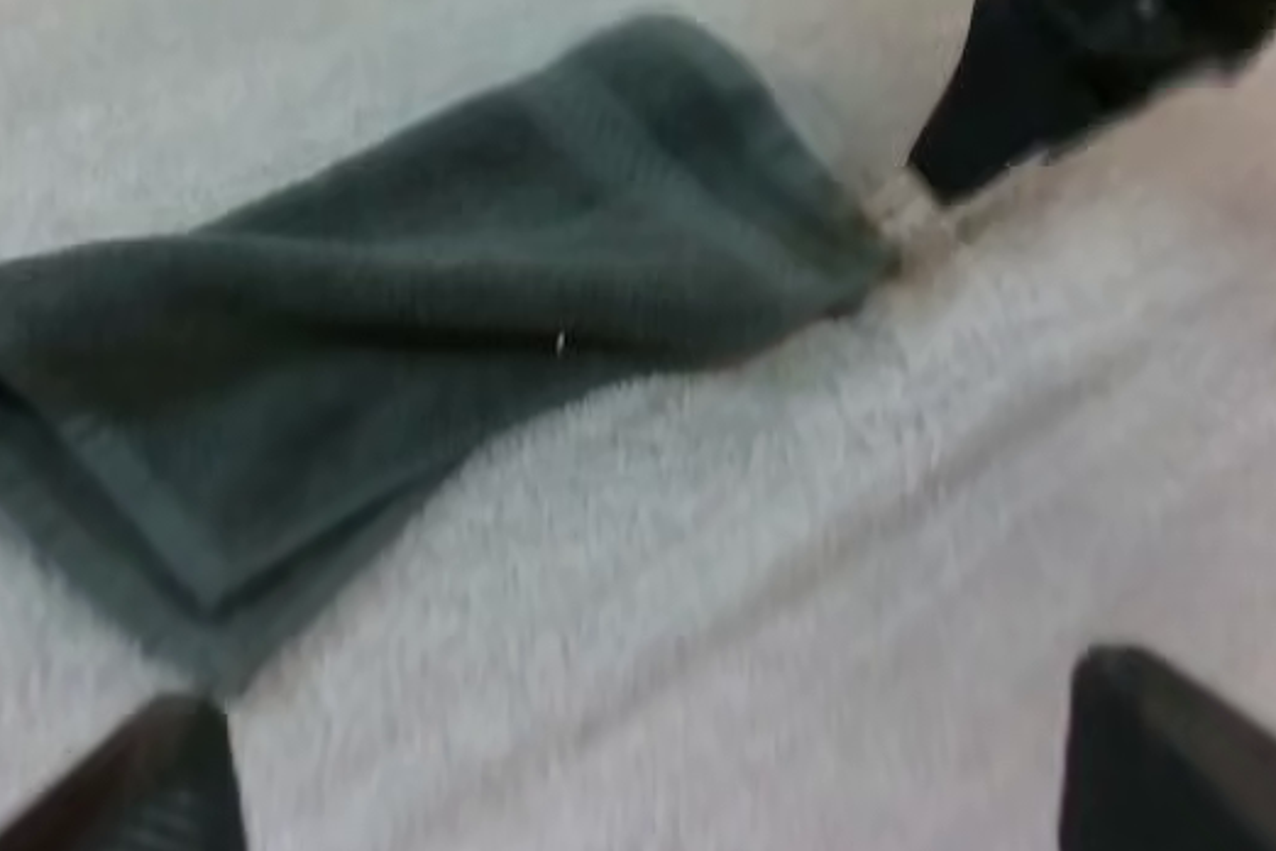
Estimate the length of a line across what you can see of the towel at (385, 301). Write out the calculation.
Actual span ≈ 28.0 cm
Endpoints: (20, 529), (751, 74)
Apparent span = √((751 − 20)² + (529 − 74)²) = 861 px
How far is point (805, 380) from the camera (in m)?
0.47
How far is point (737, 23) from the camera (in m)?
0.54
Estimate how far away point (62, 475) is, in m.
0.40
